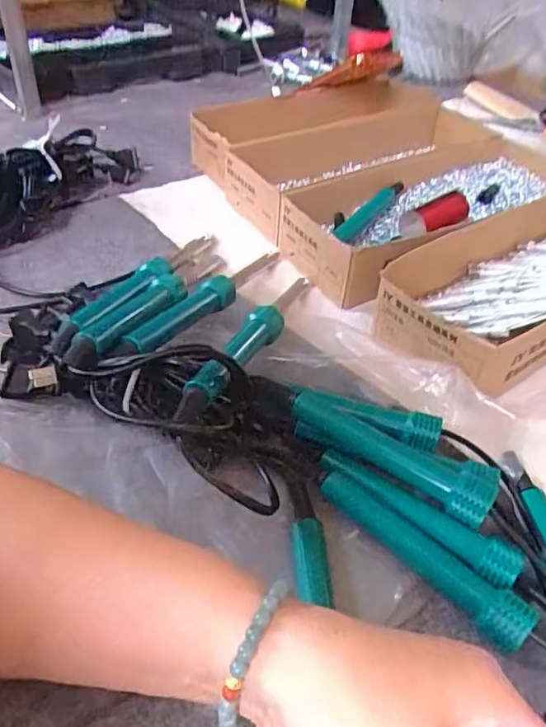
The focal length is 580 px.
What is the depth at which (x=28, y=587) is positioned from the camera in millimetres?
222

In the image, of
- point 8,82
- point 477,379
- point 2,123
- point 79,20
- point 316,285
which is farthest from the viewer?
point 79,20

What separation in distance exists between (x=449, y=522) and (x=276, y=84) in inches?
29.25

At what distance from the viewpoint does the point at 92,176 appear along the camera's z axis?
1.983ft

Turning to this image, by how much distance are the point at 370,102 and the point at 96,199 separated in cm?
36.8

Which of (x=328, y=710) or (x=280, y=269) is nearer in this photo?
(x=328, y=710)

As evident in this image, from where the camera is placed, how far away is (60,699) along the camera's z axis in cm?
25.1

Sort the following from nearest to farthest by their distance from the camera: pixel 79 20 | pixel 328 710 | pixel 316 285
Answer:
pixel 328 710 → pixel 316 285 → pixel 79 20

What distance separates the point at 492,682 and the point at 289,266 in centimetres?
39.4

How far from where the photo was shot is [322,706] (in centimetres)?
17.8

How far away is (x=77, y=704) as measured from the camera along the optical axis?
250 millimetres

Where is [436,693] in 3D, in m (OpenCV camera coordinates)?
(0.051, 0.103, 0.180)

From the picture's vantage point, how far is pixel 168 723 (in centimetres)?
24.5

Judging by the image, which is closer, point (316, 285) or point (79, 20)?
point (316, 285)

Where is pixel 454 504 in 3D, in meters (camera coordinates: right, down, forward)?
(0.093, 0.073, 0.299)

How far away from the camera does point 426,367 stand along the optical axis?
36.3 cm

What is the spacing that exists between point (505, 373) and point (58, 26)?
3.308ft

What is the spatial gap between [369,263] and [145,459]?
0.737 ft

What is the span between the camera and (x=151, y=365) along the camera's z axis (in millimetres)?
339

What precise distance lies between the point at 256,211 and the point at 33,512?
1.246 feet

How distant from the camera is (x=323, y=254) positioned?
0.47 meters

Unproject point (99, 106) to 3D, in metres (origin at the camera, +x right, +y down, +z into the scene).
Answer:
(-0.234, -0.346, 0.782)

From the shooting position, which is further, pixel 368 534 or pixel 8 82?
pixel 8 82
